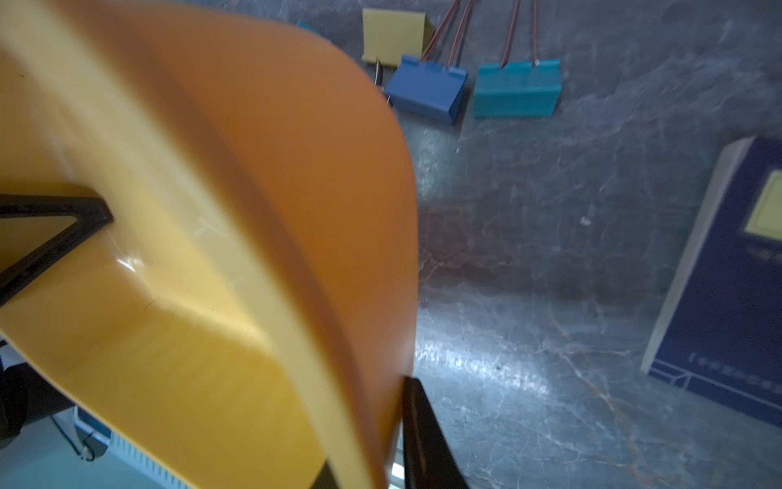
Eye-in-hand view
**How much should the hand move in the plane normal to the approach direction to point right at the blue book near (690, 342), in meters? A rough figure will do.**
right by 0.17 m, then down by 0.03 m

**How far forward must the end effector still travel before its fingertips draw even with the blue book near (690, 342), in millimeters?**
52 mm

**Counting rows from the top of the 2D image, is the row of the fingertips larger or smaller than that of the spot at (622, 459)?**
smaller

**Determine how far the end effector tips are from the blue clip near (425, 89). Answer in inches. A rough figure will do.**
7 in

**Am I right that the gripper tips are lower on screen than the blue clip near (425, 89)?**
yes

